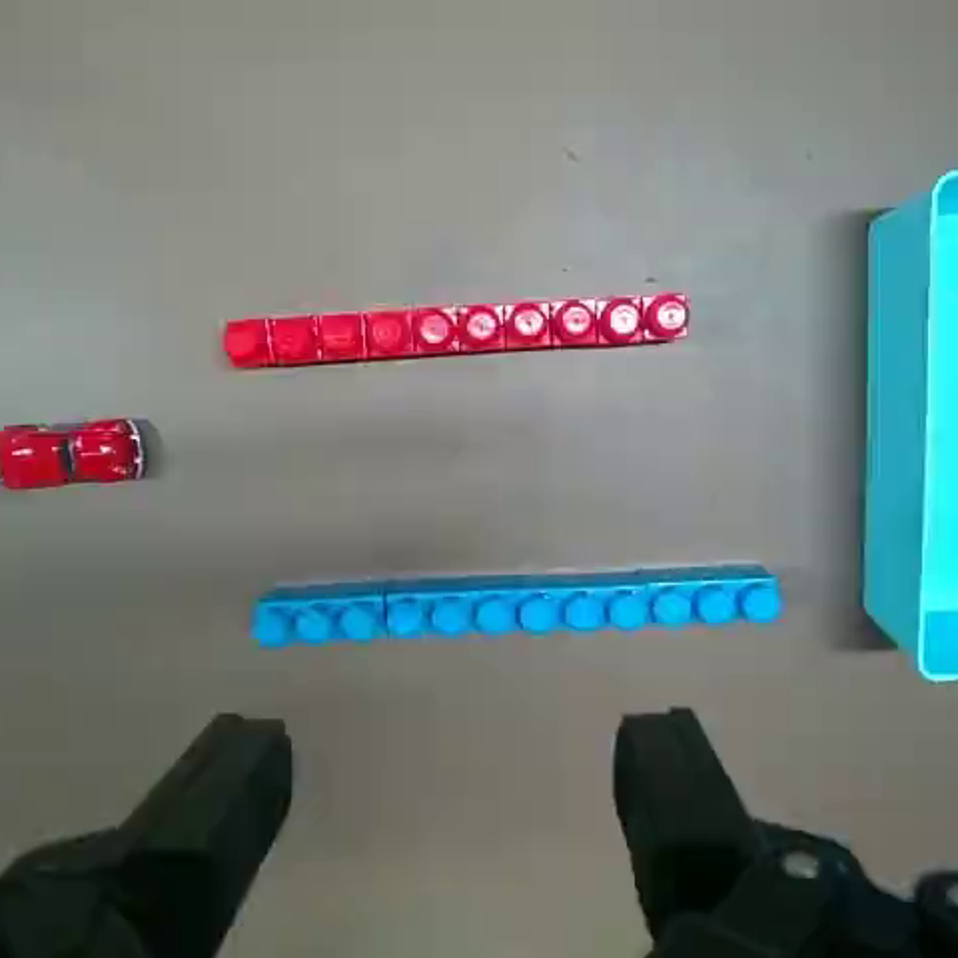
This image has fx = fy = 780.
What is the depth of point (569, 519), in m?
0.584
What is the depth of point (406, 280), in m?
0.553
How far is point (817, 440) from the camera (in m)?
0.575
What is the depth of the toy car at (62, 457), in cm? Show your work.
True size: about 4.1 cm
Opposite edges: (60, 426), (64, 484)
Size in the image = sqrt((64 - 60)^2 + (484 - 426)^2) = 58 px
Distance from the camera = focal length * true size / size in the image = 780 * 4.1 / 58 = 55.1 cm
